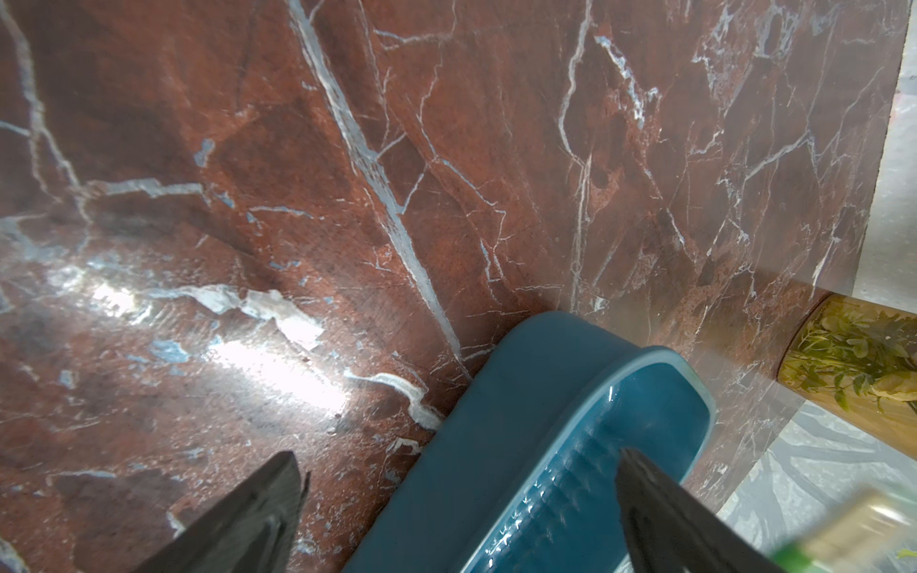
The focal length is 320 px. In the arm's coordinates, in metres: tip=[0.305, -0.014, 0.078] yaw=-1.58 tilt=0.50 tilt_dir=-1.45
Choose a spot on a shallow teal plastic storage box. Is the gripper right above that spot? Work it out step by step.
Shallow teal plastic storage box: pixel (504, 500)
Spot straight below the gripper: (387, 347)
Gap right in the picture ≈ 0.025 m
Gap up in the picture ≈ -0.041 m
Picture right, in the arm's axes = (cos(yaw), sin(yaw)) = (cos(-1.58), sin(-1.58)) = (-0.009, -1.000)
Picture up, in the arm's axes = (-sin(yaw), cos(yaw)) = (1.000, -0.009)
Move = gap right * picture right + gap up * picture up = 0.025 * (-0.009, -1.000) + (-0.041) * (1.000, -0.009) = (-0.041, -0.025) m
Target = tip + move = (0.305, -0.014) + (-0.041, -0.025) = (0.264, -0.039) m
Length of the move = sqrt((-0.041)^2 + (-0.025)^2) = 0.048 m
Lined up (within 0.02 m)? 0.048 >= 0.02, so no
